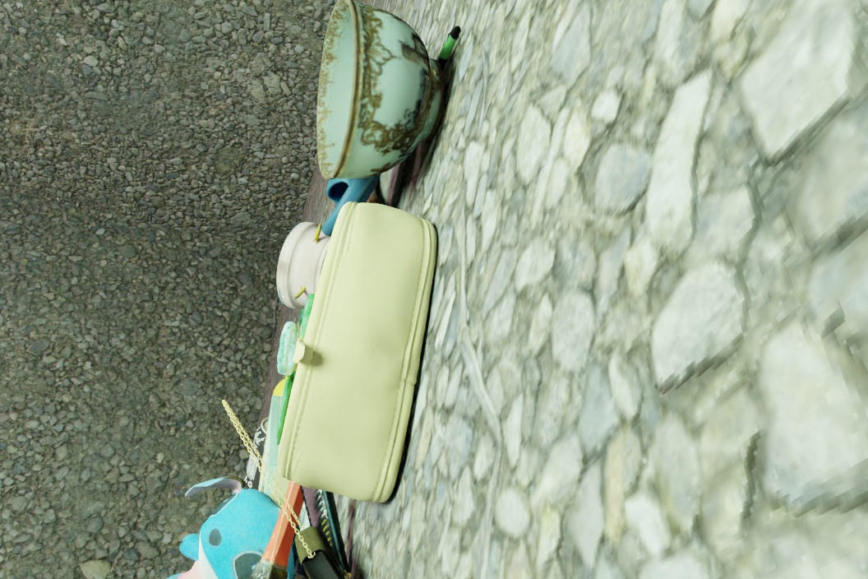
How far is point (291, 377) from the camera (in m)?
0.59
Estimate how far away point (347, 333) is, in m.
0.56
